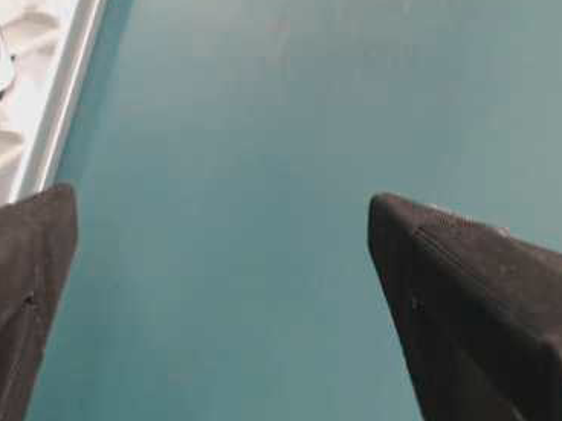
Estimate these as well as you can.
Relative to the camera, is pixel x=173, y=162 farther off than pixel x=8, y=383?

Yes.

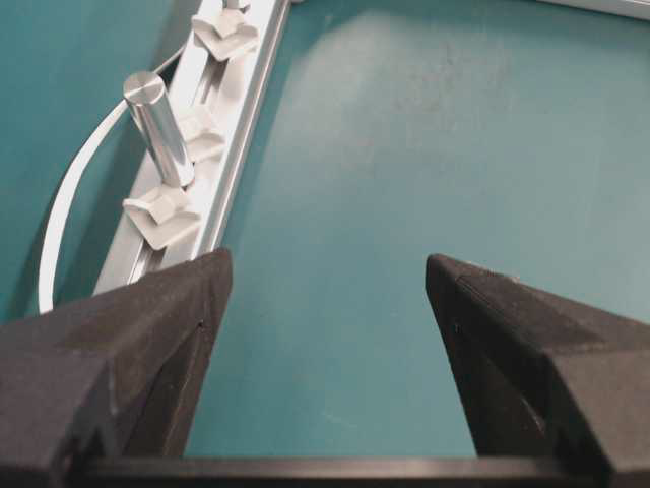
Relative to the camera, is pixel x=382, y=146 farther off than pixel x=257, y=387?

Yes.

